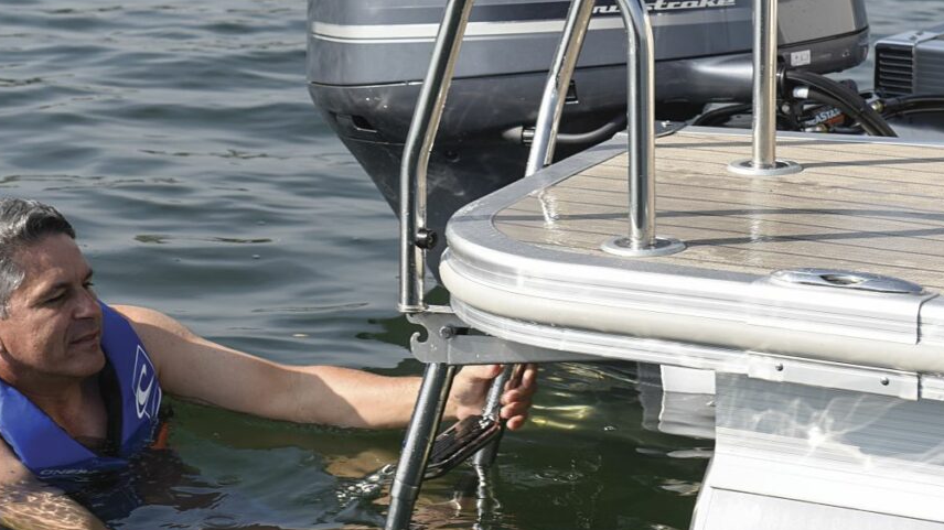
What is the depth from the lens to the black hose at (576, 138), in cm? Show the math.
Opposite edges: (502, 138), (624, 127)
Physical span across the line of sight: about 24.7 cm
Apparent span = sqrt((624 - 502)^2 + (138 - 127)^2) = 122 px
Focal length: about 2040 px
Depth = focal length * physical span / apparent span = 2040 * 24.7 / 122 = 413.0 cm
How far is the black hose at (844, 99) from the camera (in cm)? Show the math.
Opposite edges: (781, 74), (896, 133)
Physical span across the line of sight: about 24.5 cm
Apparent span = sqrt((896 - 781)^2 + (133 - 74)^2) = 129 px
Depth = focal length * physical span / apparent span = 2040 * 24.5 / 129 = 387.4 cm
